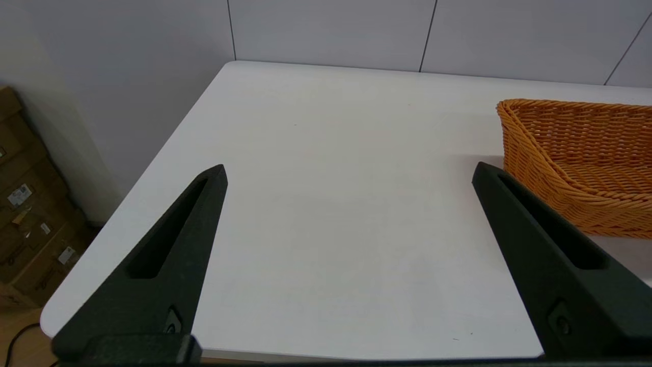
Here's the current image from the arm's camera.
Prompt: Tell me the distance between the camera and the spot at (119, 182).
Response: 0.953 meters

Prompt: Given the basket at (575, 148) and the spot at (356, 96), return the one closer to the camera.
Response: The basket at (575, 148)

Prompt: What's the as-the-crow-flies distance from the spot at (388, 60) to the basket at (575, 148)?
Response: 0.389 meters

Prompt: please estimate depth for the spot at (67, 54)
Response: 0.702 meters

Prompt: Would you say the spot at (471, 51) lies more than 1 meter from where the camera is? (Y/N)
Response: N

Prompt: Which has more distance from the camera: the spot at (221, 122) or the spot at (520, 36)?
Response: The spot at (520, 36)

Prompt: If I'm looking through this camera, how far away is the spot at (388, 60)?
Response: 0.696 meters

